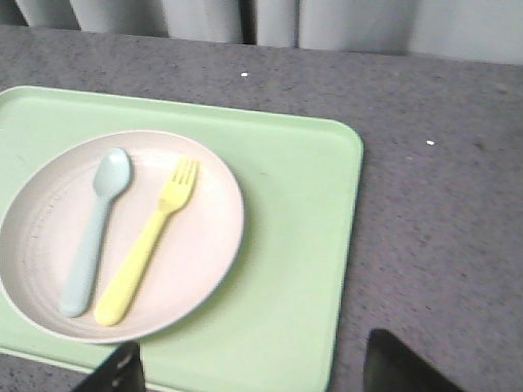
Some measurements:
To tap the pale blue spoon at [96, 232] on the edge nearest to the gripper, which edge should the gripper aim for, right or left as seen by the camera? right
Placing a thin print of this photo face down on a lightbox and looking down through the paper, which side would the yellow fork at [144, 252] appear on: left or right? right
